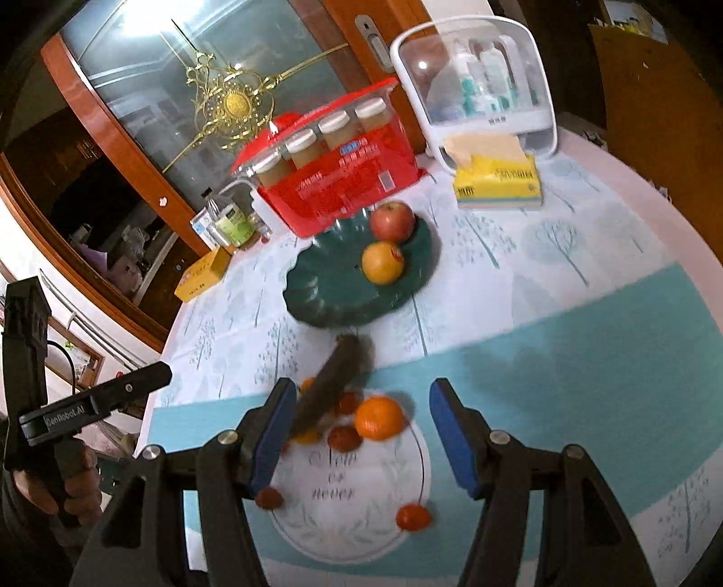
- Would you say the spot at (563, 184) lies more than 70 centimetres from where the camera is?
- No.
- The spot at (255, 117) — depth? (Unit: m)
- That's 0.506 metres.
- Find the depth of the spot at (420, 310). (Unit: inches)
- About 12.9 inches from the camera.
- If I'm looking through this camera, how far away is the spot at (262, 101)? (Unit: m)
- 0.479 metres, roughly.
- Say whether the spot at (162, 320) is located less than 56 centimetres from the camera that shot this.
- No.
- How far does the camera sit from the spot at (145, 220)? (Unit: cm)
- Estimated at 172.8 centimetres.
